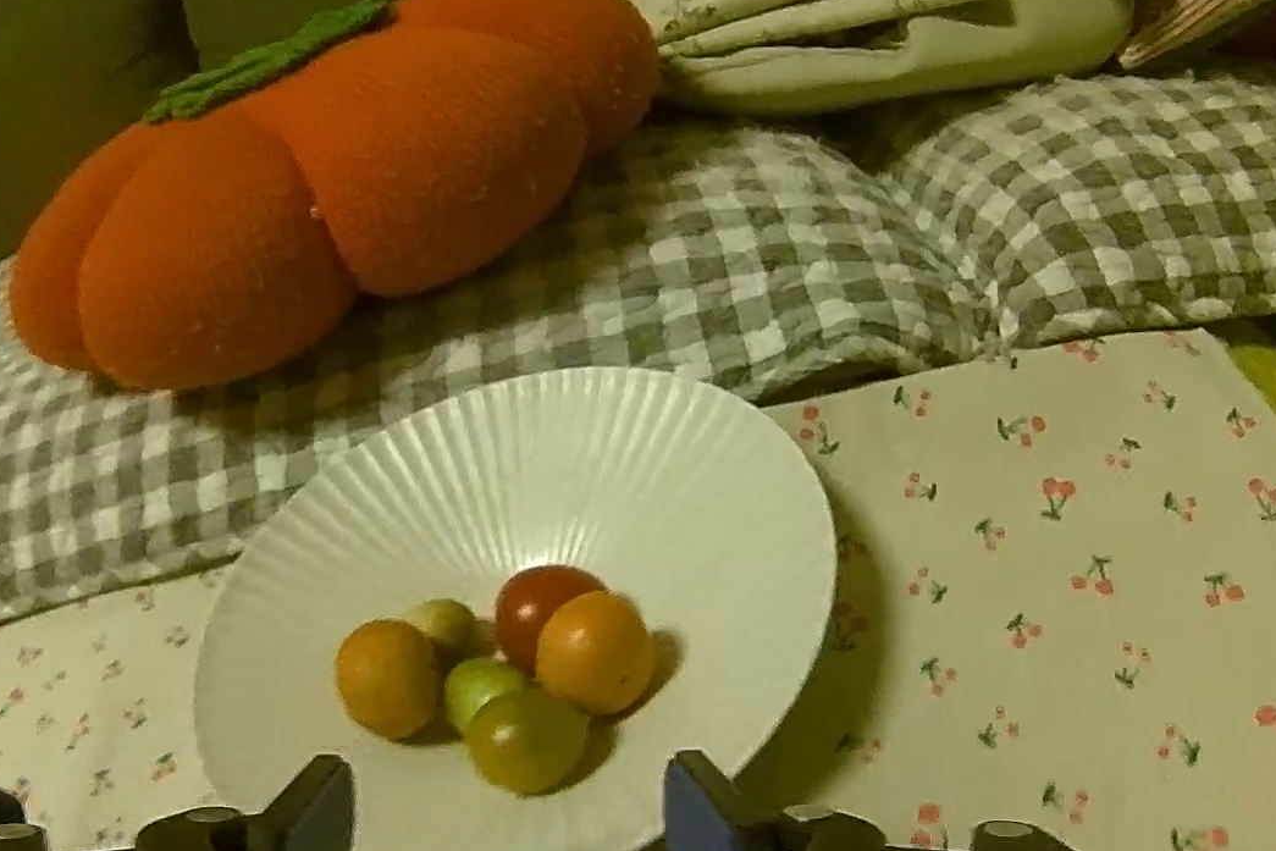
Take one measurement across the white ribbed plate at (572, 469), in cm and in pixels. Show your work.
Actual size: about 20.9 cm
Edges: (213, 789), (822, 485)
Size in pixels = sqrt((822 - 213)^2 + (789 - 485)^2) = 681 px
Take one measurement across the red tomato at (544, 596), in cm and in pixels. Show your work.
Actual size: about 3.5 cm
Edges: (499, 651), (570, 567)
Size in pixels = sqrt((570 - 499)^2 + (651 - 567)^2) = 110 px
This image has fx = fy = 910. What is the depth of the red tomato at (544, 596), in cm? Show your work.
Depth = focal length * actual size / size in pixels = 910 * 3.5 / 110 = 29.0 cm
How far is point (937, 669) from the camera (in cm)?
25.3
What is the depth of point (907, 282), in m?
0.337
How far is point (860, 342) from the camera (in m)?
0.311
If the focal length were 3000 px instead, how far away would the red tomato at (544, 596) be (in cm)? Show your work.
Depth = focal length * actual size / size in pixels = 3000 * 3.5 / 110 = 95.5 cm
